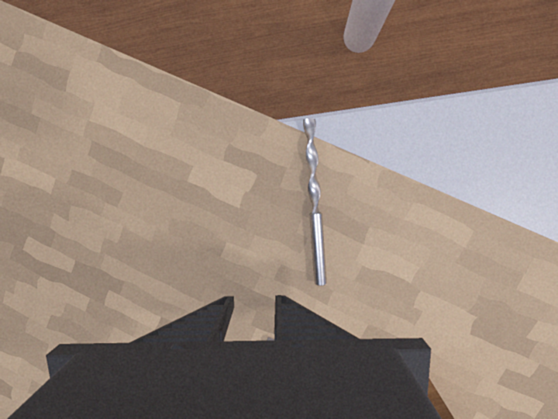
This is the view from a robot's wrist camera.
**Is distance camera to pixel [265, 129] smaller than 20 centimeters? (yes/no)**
yes

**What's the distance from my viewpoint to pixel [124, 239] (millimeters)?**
142 millimeters

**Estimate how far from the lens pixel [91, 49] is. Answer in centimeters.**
13.3 centimeters

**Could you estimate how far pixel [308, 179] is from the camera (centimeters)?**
13.0 centimeters

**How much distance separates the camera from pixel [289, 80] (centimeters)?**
81.0 centimeters

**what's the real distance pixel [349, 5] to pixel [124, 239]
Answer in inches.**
35.7 inches

